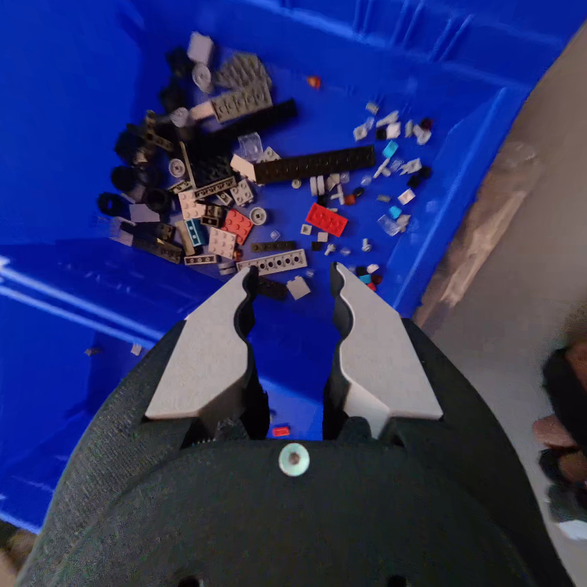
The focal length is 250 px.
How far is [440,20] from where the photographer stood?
0.399 feet

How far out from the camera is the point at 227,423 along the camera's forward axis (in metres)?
0.06

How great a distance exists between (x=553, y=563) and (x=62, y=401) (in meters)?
0.38

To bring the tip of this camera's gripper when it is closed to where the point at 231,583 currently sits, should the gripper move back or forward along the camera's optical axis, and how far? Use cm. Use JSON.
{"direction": "back", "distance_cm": 11.6}

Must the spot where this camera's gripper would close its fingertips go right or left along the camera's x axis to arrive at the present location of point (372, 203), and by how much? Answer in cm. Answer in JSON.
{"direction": "right", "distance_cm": 6.6}

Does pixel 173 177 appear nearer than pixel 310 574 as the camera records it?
No

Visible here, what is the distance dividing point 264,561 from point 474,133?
0.22 meters

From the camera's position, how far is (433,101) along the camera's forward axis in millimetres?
171

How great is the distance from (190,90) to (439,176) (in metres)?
0.21

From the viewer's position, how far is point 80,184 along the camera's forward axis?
0.20 m

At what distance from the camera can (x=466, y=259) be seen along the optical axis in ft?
0.68

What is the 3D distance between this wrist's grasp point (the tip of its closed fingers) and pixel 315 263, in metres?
0.07

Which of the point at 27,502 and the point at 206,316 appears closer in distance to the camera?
the point at 206,316

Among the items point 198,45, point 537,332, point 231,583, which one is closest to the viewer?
point 231,583

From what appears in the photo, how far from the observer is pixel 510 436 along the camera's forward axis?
0.24 m

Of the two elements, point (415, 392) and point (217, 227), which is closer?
point (415, 392)

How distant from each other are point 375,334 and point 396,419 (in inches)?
1.19

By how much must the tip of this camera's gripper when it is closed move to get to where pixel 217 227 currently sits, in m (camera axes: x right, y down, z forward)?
(-0.068, -0.043, 0.068)

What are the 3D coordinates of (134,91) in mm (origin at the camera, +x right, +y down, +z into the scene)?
(-137, -174, 213)

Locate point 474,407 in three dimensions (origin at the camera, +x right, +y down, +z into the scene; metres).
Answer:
(0.046, 0.029, 0.063)

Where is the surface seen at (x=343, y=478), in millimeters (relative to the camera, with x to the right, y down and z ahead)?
(10, 36, 48)

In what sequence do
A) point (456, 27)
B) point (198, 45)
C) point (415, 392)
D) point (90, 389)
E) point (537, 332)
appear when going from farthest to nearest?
point (90, 389), point (537, 332), point (198, 45), point (456, 27), point (415, 392)

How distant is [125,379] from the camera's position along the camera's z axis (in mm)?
71

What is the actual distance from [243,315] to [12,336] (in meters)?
0.23

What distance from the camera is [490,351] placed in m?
0.22

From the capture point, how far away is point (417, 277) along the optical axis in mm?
169
